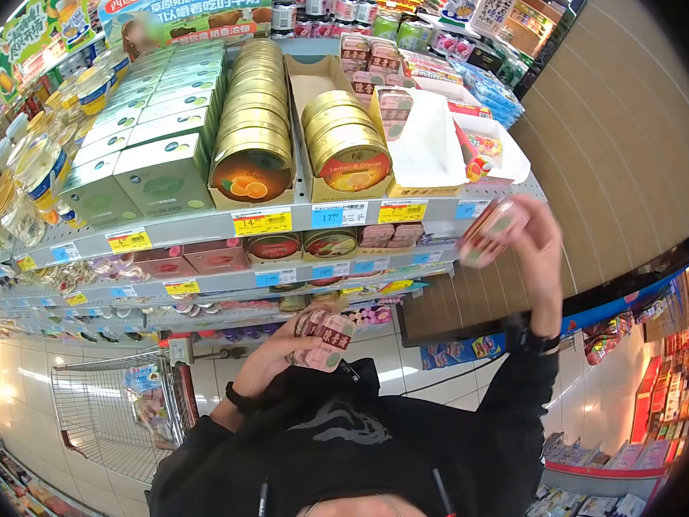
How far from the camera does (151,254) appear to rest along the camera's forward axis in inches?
14.48

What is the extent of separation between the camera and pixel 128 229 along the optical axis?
285 mm

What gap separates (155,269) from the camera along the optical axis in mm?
406

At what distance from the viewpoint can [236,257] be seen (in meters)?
0.450

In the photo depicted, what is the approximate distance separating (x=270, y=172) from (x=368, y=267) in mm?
348

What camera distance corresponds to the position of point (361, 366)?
611mm

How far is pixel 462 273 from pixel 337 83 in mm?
904

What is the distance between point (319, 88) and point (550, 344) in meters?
0.638

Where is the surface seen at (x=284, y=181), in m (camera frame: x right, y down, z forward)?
(-0.070, -0.092, 0.299)

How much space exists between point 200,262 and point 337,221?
0.260m

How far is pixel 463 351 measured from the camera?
48.03 inches

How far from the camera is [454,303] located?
1127 millimetres

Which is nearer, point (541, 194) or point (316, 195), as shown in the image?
point (316, 195)

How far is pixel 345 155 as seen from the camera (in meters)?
0.277

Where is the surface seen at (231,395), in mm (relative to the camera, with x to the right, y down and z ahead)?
(-198, 244, 391)

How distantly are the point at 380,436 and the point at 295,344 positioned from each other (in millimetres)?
190

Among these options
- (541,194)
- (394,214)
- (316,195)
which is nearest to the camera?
(316,195)

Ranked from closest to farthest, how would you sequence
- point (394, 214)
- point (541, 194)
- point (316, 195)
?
point (316, 195), point (394, 214), point (541, 194)

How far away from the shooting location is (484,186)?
1.364 ft

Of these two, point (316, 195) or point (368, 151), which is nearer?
point (368, 151)

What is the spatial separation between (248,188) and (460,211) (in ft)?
1.096

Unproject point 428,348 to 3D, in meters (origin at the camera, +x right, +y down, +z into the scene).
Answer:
(0.552, 0.578, 1.577)
